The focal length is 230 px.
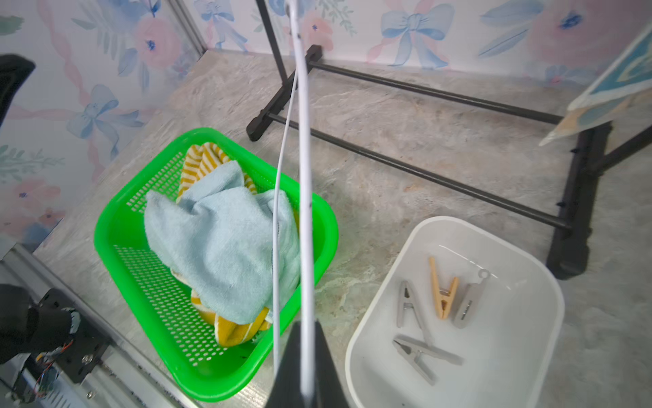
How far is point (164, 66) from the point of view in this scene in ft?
2.394

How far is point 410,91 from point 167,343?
600 mm

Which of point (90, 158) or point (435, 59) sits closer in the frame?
point (435, 59)

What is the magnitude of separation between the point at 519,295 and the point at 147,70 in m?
0.986

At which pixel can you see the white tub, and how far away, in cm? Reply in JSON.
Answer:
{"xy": [501, 345], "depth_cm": 27.8}

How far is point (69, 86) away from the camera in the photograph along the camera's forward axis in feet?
1.808

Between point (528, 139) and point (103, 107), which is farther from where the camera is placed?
point (103, 107)

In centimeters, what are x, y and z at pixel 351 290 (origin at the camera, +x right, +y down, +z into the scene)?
(6.1, 12.3, 35.0)

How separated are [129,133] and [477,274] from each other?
908mm

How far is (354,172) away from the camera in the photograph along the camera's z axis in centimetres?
44.4

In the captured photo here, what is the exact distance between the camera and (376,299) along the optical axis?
0.279 m

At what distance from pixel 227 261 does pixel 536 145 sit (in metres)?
0.539

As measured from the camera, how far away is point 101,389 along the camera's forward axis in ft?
1.169

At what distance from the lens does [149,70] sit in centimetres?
69.4

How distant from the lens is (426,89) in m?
0.484

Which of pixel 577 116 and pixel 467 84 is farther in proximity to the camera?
pixel 467 84

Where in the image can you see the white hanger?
[304,176]

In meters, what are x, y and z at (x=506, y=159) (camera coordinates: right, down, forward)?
(0.339, -0.072, 0.397)

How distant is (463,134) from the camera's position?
43.5cm
